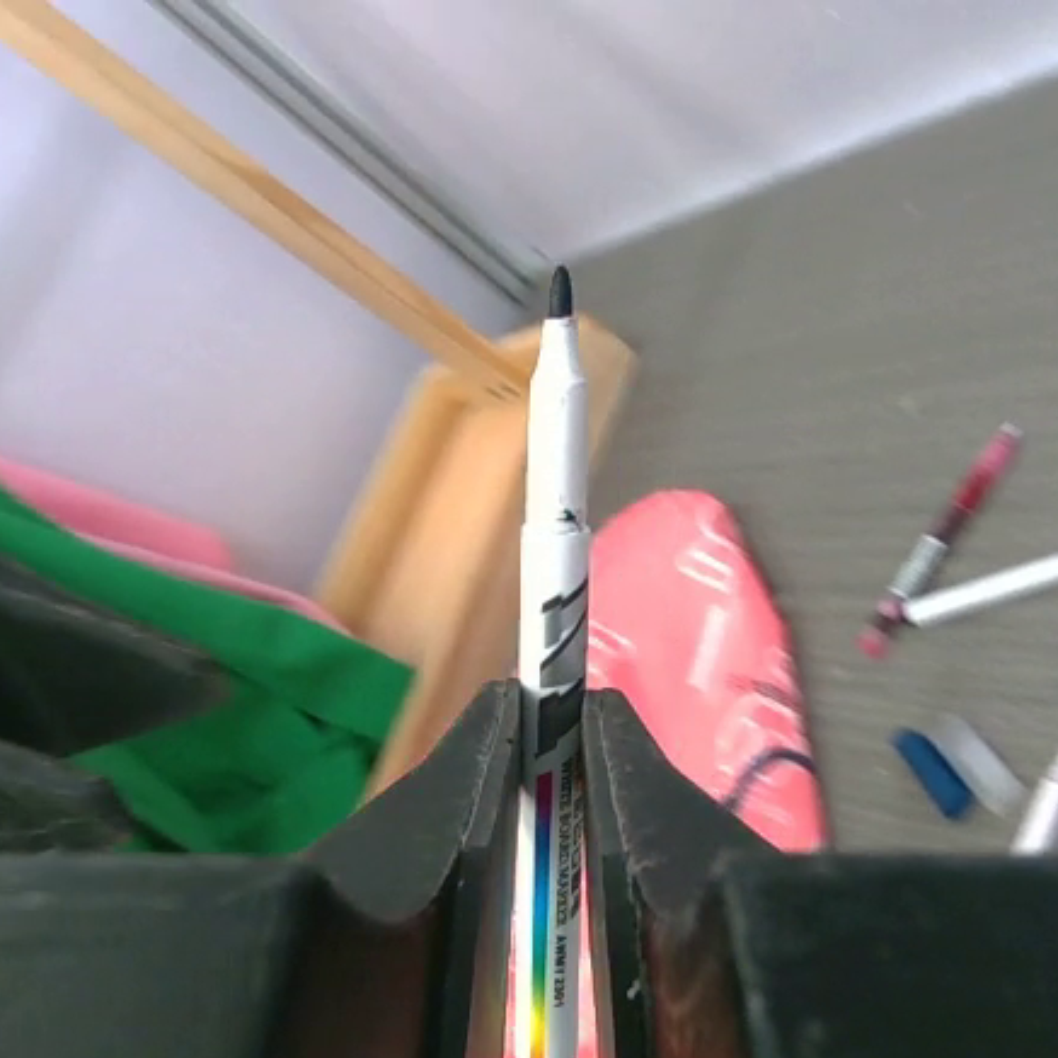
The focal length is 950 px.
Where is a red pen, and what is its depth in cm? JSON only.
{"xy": [935, 543], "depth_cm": 41.6}
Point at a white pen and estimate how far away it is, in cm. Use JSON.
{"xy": [555, 538], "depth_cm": 13.6}
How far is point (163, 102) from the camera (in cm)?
58.2
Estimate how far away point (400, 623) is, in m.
0.744
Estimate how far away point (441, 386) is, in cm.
83.5
